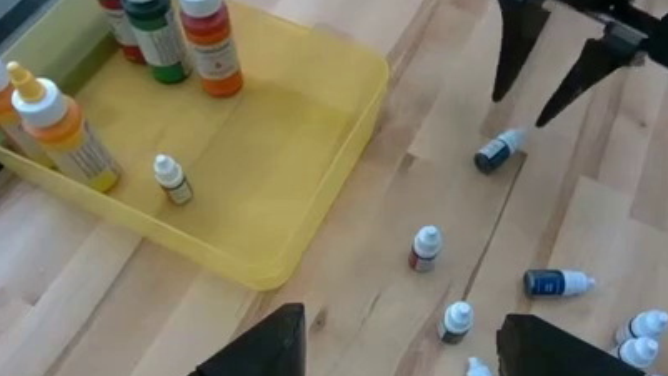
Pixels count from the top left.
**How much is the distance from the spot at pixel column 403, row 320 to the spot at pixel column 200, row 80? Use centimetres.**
26.6 centimetres or so.

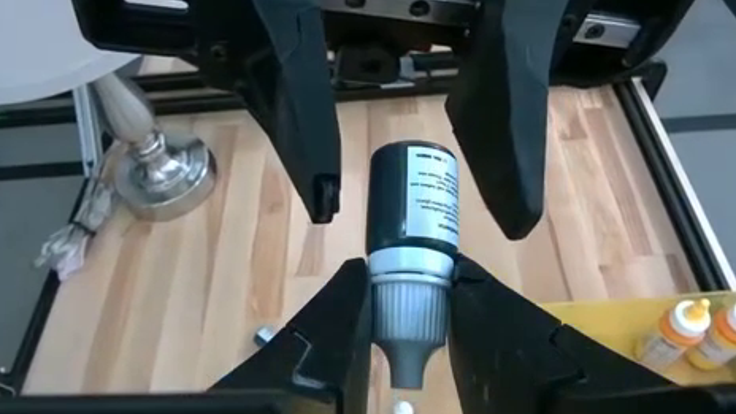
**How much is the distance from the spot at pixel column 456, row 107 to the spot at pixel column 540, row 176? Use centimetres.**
5.5 centimetres or so.

